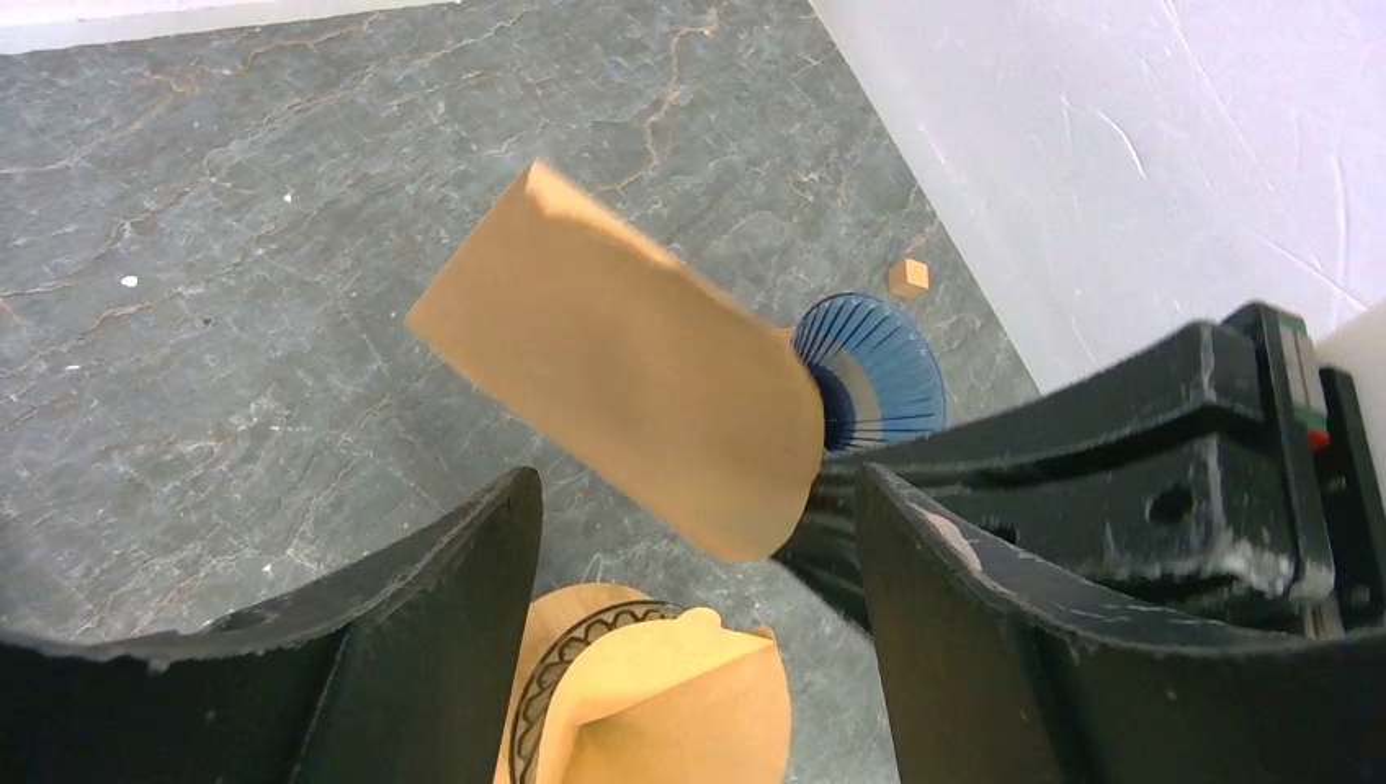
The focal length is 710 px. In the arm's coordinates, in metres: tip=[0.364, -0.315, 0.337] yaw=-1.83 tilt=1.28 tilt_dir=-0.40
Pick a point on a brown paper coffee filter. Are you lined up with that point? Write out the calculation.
Brown paper coffee filter: pixel (564, 314)
Going straight down, the gripper lands at: (657, 501)
Gap right in the picture ~ -0.032 m
Gap up in the picture ~ 0.030 m
Picture right, in the arm's axes = (cos(yaw), sin(yaw)) = (cos(-1.83), sin(-1.83)) = (-0.256, -0.967)
Picture up, in the arm's axes = (-sin(yaw), cos(yaw)) = (0.967, -0.256)
Move = gap right * picture right + gap up * picture up = -0.032 * (-0.256, -0.967) + 0.030 * (0.967, -0.256) = (0.037, 0.023) m
Target = tip + move = (0.364, -0.315) + (0.037, 0.023) = (0.401, -0.292) m
Length of the move = sqrt(0.037**2 + 0.023**2) = 0.044 m
Lined up (within 0.02 m)? 0.044 >= 0.02, so no
